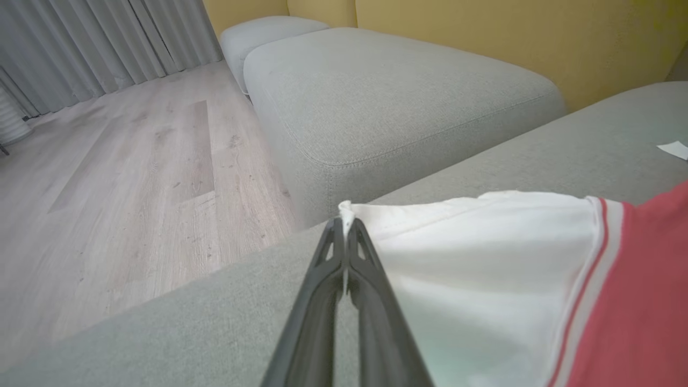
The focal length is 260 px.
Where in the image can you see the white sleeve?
(484, 252)

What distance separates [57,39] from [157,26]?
872 millimetres

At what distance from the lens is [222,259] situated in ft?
2.408

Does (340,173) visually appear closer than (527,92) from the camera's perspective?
Yes

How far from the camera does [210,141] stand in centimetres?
132.5

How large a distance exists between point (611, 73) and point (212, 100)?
6.601 ft

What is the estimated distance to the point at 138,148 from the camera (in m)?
1.395

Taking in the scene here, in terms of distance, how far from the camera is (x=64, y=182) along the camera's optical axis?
1.237m

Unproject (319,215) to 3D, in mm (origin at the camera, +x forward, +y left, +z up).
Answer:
(448, 42, -18)

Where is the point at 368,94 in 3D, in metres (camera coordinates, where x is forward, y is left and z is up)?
(0.510, -0.049, 0.215)

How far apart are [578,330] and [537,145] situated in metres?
0.245

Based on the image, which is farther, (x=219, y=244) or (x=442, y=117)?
(x=219, y=244)

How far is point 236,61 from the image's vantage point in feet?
4.664

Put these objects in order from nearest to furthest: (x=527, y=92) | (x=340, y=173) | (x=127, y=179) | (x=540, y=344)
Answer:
(x=540, y=344) → (x=340, y=173) → (x=527, y=92) → (x=127, y=179)

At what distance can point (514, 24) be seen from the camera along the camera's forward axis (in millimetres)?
605

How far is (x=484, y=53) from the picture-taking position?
70.1cm

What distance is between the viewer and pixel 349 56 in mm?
724

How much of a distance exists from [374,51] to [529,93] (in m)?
0.431
